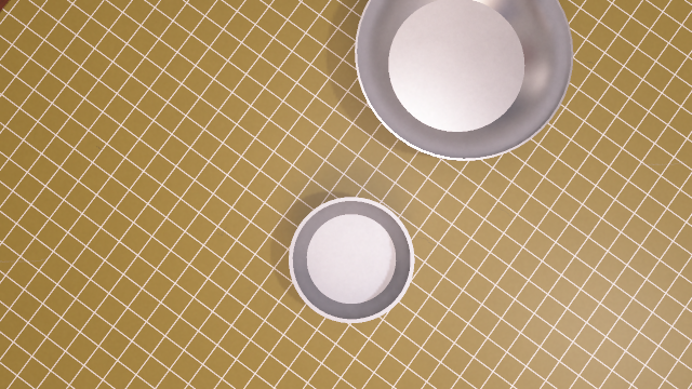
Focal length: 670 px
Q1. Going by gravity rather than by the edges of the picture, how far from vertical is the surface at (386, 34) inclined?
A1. 55 degrees.

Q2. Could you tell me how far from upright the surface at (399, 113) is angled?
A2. 54 degrees.

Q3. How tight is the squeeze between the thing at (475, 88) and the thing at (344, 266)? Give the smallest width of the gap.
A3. 33 mm.

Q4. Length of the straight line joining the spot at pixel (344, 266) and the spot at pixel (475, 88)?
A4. 119 mm.

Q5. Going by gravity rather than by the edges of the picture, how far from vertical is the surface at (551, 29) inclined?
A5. 34 degrees.

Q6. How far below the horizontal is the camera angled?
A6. 86 degrees.

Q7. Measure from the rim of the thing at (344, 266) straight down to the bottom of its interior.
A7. 18 mm.

